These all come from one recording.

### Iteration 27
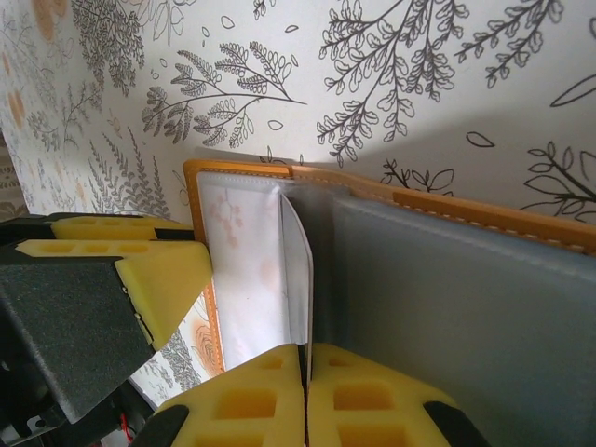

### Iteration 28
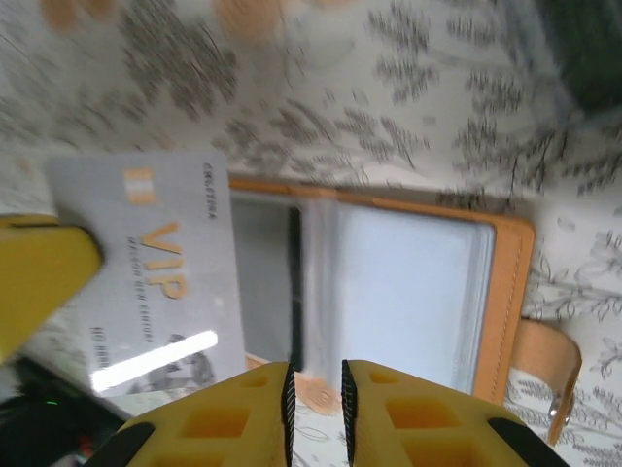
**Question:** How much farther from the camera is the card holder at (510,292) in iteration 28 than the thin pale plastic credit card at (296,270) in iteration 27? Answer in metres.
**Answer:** 0.027 m

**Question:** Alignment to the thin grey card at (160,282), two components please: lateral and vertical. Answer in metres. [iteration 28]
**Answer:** left by 0.052 m / up by 0.004 m

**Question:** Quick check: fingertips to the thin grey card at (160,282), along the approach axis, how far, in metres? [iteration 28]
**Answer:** 0.038 m

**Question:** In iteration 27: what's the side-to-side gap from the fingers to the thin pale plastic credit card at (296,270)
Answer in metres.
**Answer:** left by 0.002 m

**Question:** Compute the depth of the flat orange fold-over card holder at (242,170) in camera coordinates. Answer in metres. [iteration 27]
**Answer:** 0.127 m

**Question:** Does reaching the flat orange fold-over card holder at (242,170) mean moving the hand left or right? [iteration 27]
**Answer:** left

